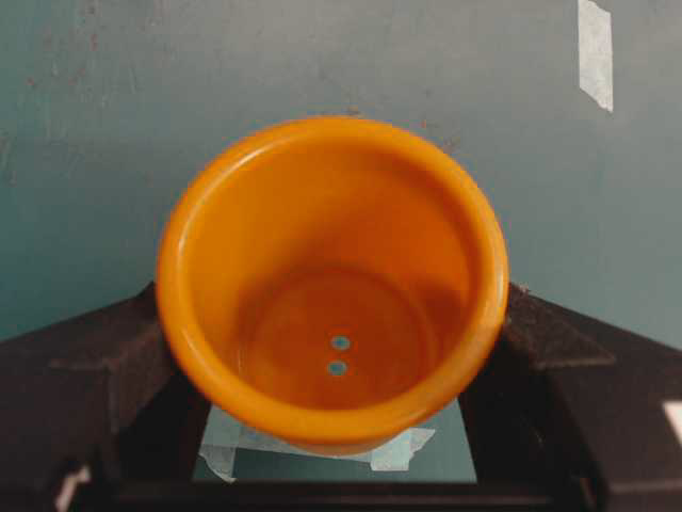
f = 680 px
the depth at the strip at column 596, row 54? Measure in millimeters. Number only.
242
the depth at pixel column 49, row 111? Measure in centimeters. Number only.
23.3
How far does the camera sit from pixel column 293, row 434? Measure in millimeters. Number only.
98
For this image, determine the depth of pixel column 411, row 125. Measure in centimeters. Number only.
23.5
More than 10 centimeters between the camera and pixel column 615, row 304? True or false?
True
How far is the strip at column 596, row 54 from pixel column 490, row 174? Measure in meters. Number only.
0.061
